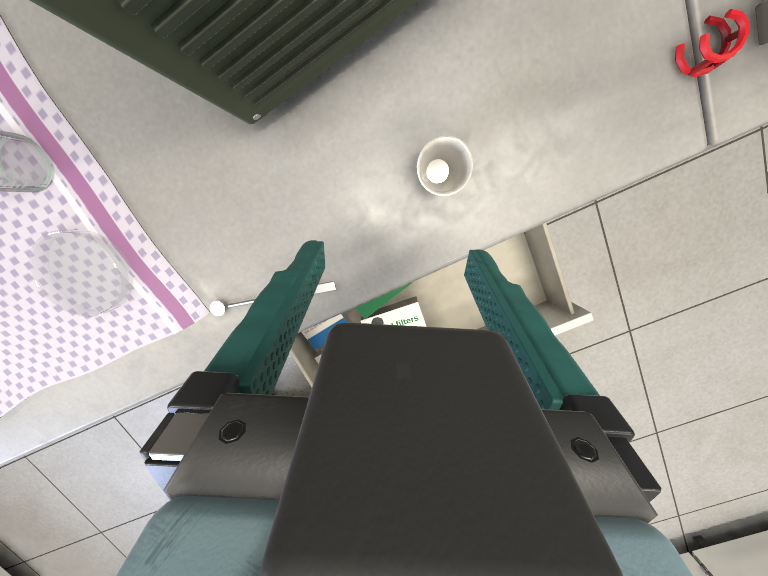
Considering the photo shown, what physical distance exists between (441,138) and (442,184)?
0.151ft

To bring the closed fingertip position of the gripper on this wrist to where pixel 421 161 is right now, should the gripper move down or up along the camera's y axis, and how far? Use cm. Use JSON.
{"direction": "up", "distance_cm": 9.1}

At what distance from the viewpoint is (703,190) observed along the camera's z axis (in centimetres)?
111.9

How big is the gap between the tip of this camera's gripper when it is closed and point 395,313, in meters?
0.460

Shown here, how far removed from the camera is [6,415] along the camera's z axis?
364 millimetres

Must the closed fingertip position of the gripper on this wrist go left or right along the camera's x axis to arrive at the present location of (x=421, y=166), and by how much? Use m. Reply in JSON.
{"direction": "right", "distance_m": 0.026}

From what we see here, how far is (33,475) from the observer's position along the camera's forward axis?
61.83 inches

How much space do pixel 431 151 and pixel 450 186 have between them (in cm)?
3.4

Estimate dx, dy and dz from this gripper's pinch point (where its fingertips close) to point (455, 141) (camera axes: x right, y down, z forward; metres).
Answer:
(0.051, -0.101, 0.067)

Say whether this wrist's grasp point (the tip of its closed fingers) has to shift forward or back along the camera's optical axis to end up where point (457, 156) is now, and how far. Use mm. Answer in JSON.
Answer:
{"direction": "forward", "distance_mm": 86}

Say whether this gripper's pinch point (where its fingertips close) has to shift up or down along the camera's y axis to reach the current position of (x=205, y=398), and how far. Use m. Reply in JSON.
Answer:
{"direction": "down", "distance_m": 0.043}

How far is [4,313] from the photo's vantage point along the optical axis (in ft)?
1.063

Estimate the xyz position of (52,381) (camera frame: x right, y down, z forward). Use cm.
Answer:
(-39.4, 11.1, 34.8)

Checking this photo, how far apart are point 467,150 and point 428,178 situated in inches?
1.93

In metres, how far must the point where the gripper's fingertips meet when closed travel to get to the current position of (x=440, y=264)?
0.145

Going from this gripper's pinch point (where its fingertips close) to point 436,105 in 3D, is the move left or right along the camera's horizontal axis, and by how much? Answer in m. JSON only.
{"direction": "right", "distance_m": 0.040}

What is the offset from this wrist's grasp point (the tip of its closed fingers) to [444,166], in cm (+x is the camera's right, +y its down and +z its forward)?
(5.0, -9.7, 10.6)

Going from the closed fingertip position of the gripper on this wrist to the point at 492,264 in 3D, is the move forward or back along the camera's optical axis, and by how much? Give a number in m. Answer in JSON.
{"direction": "back", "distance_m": 0.021}

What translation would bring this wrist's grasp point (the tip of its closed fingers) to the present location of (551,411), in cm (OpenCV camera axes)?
(2.9, 4.4, -10.5)

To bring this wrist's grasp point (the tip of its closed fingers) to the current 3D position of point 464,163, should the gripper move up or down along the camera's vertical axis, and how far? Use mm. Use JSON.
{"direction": "up", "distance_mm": 89}
